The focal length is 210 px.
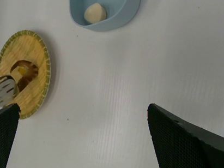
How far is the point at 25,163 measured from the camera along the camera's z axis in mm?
418

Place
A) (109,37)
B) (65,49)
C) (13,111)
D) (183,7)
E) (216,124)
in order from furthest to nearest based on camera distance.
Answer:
(65,49), (109,37), (183,7), (216,124), (13,111)

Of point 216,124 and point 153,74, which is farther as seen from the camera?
point 153,74

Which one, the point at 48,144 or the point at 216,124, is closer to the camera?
the point at 216,124

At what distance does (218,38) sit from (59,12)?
27.1 centimetres

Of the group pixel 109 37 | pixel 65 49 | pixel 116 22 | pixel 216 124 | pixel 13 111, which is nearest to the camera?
pixel 13 111

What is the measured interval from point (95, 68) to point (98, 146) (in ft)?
0.398

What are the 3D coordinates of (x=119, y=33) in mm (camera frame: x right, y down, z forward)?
(10, -75, 322)

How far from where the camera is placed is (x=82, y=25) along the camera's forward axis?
0.996ft

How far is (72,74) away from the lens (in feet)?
1.196

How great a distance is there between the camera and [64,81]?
0.374 metres

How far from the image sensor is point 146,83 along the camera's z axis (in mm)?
297

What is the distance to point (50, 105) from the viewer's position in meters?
0.390

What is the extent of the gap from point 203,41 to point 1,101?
0.335 metres

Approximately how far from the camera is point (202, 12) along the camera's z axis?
0.265 meters

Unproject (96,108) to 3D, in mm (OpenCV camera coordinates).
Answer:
(-25, 38, 337)

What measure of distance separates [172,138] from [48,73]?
292mm

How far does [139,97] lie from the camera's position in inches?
11.85

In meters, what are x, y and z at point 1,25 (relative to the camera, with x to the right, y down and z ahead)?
(-0.269, -0.142, 0.491)

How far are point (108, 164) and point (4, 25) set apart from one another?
0.397m

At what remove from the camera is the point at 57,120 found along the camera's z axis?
37.8 centimetres

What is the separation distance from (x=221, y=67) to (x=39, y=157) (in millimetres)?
338

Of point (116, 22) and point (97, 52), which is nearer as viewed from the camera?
point (116, 22)
